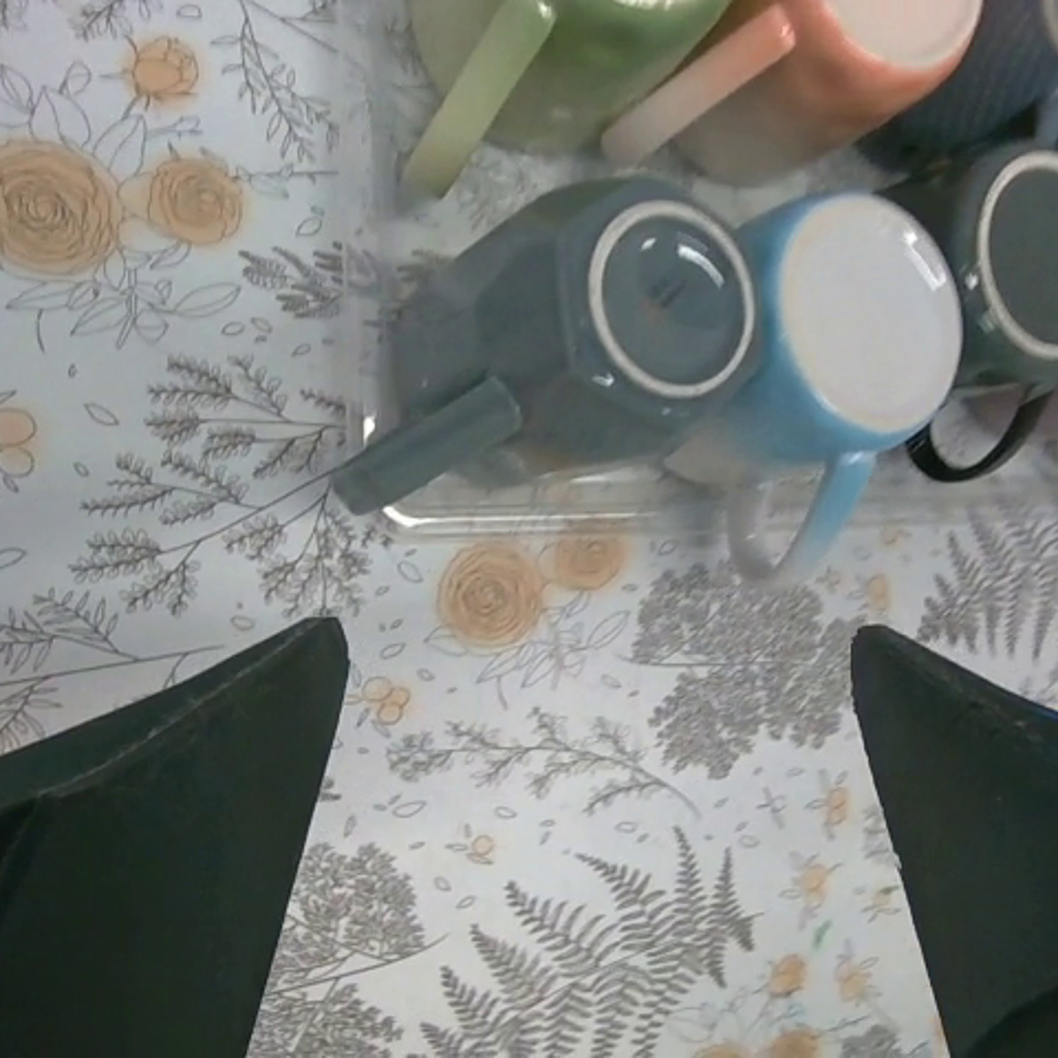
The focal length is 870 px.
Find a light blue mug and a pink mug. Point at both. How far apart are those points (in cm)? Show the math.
Light blue mug: pixel (858, 303), depth ≈ 25.8 cm
Pink mug: pixel (790, 78), depth ≈ 27.3 cm
Offset in the image plane ≈ 7.8 cm
Depth offset = 27.3 - 25.8 = 1.5 cm
Distance = √(offset in the image plane² + depth offset²) = √(7.8² + 1.5²) = 7.9 cm
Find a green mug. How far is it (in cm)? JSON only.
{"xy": [536, 76], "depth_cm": 26.0}
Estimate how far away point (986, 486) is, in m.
0.411
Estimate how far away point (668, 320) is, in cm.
21.0
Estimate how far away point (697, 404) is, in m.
0.214
